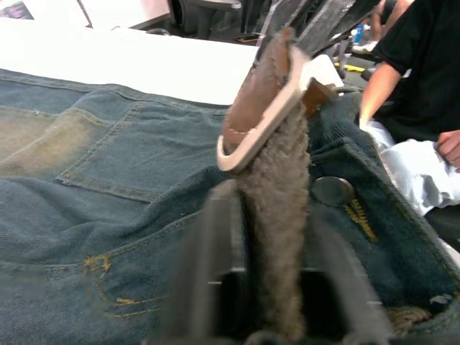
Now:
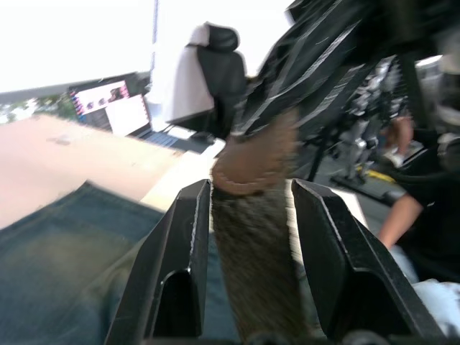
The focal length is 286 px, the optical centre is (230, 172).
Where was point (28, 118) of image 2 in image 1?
out of view
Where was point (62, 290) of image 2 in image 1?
out of view
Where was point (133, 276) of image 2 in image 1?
on the gripper
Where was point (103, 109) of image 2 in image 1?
out of view
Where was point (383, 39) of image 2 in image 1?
moved
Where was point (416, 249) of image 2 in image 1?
[392, 119]
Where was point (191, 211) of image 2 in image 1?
on the gripper
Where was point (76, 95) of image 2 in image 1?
out of view
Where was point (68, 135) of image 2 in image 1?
out of view
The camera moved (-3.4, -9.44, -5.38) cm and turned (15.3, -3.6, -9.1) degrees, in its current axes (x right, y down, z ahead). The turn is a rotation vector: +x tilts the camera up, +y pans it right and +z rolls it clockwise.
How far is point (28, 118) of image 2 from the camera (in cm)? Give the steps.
Same point in image 1: out of view, so can't triangulate
Depth by eye ≈ 66.4 cm
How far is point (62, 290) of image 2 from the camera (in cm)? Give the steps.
Same point in image 1: out of view, so can't triangulate
Depth by eye ≈ 27.6 cm
